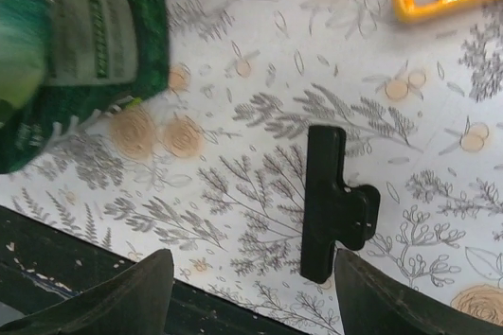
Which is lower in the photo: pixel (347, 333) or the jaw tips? Pixel (347, 333) is lower in the photo.
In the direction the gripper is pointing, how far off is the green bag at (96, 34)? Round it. About 11 centimetres, forward only.
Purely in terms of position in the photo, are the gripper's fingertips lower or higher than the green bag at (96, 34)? In the photo, the gripper's fingertips appear lower than the green bag at (96, 34).
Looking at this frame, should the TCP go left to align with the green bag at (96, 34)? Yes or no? Yes.
